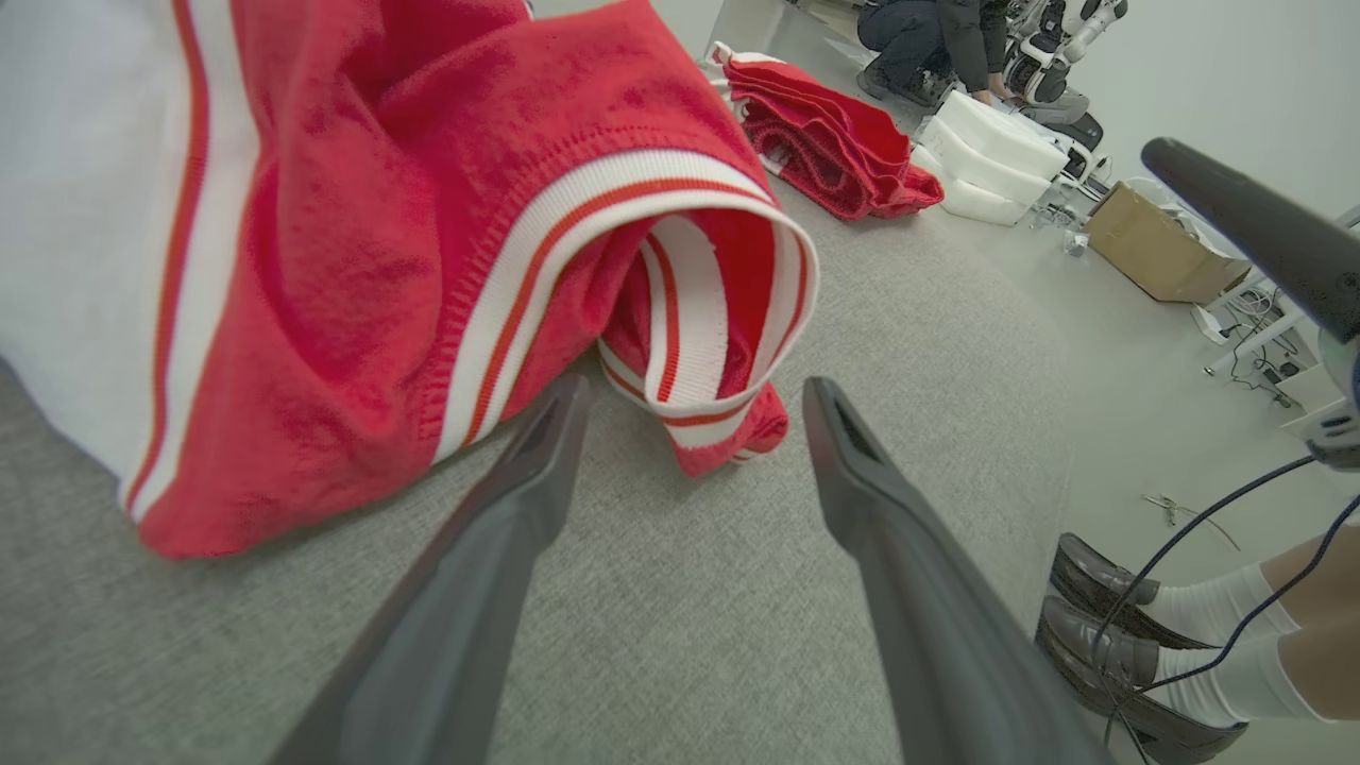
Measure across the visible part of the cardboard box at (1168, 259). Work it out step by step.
Real span: about 59.1 cm
Endpoints: (1093, 212), (1221, 293)
Apparent span = sqrt((1221 - 1093)^2 + (293 - 212)^2) = 151 px
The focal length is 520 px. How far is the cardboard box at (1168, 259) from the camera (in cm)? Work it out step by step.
Depth = focal length * real span / apparent span = 520 * 59.1 / 151 = 203.5 cm
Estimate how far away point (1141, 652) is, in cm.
58.9
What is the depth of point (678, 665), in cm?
12.8
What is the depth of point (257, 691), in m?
0.093
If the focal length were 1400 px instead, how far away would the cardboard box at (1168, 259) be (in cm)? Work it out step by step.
Depth = focal length * real span / apparent span = 1400 * 59.1 / 151 = 547.9 cm
